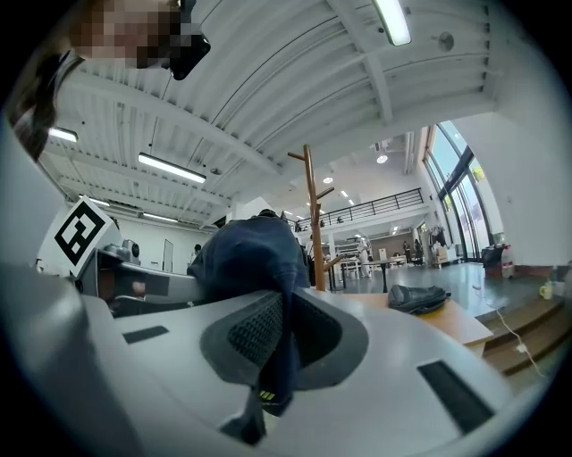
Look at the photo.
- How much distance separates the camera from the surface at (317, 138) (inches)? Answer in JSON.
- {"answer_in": 72.7}
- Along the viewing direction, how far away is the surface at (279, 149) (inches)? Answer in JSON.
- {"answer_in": 81.3}
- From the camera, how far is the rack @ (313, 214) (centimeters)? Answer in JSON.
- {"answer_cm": 51.0}
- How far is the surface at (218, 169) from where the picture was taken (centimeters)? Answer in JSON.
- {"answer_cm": 198.2}
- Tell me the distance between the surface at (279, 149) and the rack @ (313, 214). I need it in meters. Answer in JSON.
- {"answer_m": 1.992}
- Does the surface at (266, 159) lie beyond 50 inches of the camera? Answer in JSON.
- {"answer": true}
